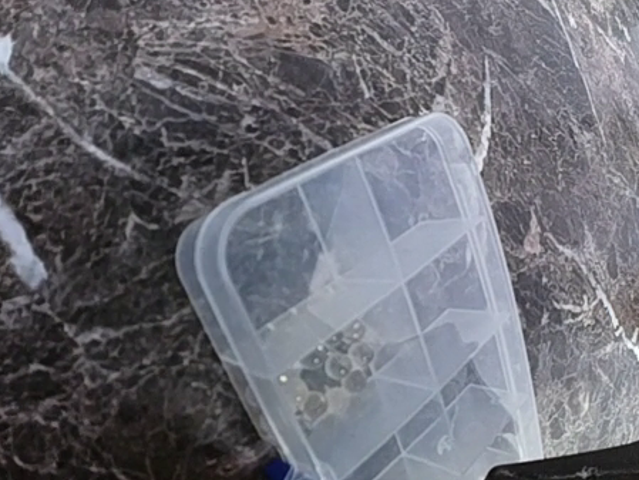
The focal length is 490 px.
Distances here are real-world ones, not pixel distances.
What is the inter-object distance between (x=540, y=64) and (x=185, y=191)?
6.10 inches

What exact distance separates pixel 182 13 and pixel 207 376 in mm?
71

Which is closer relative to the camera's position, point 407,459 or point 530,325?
point 407,459

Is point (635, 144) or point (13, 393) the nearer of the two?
point (13, 393)

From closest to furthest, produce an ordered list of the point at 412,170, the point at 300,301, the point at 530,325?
1. the point at 300,301
2. the point at 412,170
3. the point at 530,325

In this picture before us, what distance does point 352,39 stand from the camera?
0.373 ft

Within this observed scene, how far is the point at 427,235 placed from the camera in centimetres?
13.5

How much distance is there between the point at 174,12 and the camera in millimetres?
87

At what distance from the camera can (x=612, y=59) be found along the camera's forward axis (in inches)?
9.33

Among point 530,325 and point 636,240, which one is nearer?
point 530,325

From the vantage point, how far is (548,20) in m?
0.186

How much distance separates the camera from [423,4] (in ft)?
0.433

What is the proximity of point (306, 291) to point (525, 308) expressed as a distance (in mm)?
86

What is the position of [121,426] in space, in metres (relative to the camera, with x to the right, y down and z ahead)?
(-0.034, 0.033, 0.076)

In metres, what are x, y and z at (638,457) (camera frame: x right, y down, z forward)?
(0.069, 0.044, 0.082)

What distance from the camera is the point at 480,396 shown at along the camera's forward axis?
0.451ft

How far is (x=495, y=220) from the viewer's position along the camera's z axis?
14.4cm

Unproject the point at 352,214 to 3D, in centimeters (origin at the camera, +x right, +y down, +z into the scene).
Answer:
(0.8, -0.6, 12.0)

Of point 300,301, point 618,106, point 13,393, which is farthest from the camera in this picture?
point 618,106

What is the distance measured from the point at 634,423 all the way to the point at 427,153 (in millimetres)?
234

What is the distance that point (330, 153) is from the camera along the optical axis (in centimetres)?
10.7

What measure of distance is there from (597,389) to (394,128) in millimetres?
165

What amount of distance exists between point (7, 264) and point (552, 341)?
0.173 metres
